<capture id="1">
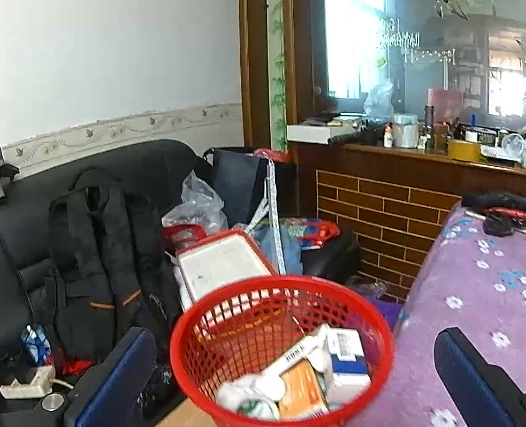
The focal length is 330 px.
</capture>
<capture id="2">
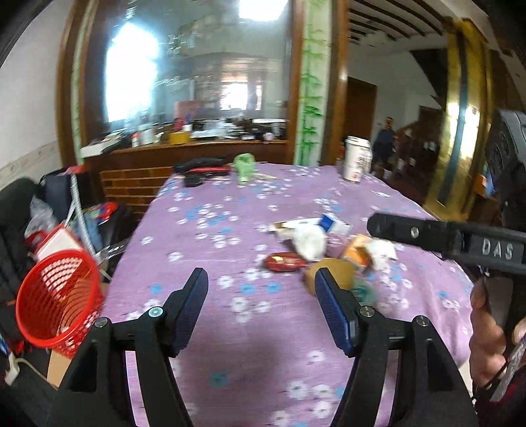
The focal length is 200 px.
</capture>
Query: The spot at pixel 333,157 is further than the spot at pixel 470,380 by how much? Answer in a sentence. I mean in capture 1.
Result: It's 110.0 cm deeper.
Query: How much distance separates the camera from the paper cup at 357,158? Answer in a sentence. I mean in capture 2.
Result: It's 69.5 cm away.
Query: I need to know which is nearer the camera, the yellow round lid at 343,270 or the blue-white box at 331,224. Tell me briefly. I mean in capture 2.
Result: The yellow round lid, it seems.
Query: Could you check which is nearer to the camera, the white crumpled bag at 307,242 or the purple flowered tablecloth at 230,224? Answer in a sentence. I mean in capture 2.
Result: I'd say the white crumpled bag.
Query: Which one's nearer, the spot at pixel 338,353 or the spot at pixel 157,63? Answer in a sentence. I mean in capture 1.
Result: That would be the spot at pixel 338,353.
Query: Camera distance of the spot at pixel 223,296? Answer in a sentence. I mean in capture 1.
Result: That's 35.3 cm.
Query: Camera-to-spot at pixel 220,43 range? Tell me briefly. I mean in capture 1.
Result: Depth: 151.6 cm.
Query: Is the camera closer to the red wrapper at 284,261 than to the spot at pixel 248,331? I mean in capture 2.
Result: No
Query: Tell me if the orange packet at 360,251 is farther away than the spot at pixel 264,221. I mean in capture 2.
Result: No
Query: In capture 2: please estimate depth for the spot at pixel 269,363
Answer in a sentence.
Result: It's 18.9 cm away.
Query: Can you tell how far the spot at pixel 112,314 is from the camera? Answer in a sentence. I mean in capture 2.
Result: Its depth is about 20.6 cm.
